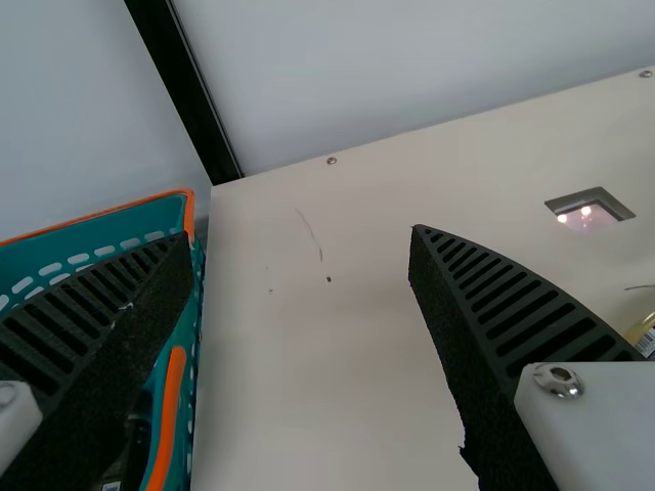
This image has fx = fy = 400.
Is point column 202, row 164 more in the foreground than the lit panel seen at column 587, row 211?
no
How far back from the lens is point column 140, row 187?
58.9 cm
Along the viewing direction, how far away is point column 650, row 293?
31.9 cm
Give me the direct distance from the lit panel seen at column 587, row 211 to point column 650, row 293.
10.1 cm
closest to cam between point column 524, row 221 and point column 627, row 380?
point column 627, row 380
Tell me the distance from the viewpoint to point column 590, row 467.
5.6 cm
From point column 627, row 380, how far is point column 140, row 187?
62.4 cm
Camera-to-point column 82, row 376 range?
7.7 cm
